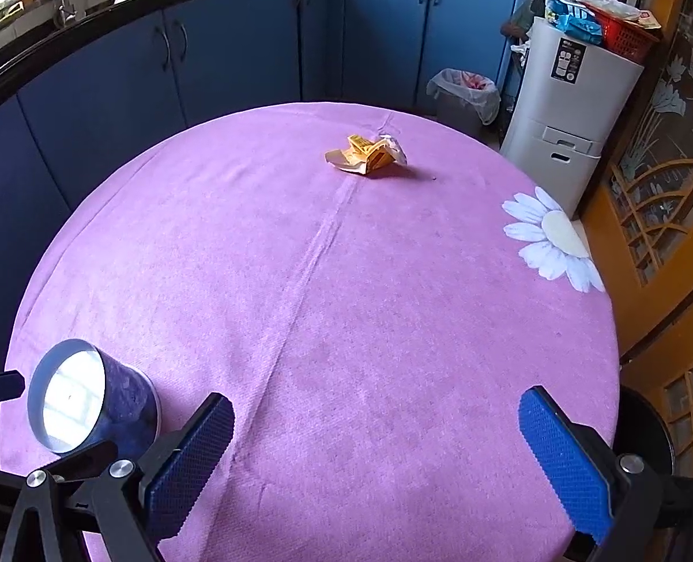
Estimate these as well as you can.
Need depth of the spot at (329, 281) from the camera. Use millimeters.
The spot at (329, 281) sits about 243 millimeters away.
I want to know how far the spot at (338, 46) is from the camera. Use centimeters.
Close to 138.7 centimeters.
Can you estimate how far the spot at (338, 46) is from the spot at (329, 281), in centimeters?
Roughly 157.9 centimeters.
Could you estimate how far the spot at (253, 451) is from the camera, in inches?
Depth: 6.8 inches.
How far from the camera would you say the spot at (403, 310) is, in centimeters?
Roughly 22.8 centimeters from the viewpoint.
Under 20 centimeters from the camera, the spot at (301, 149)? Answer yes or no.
no
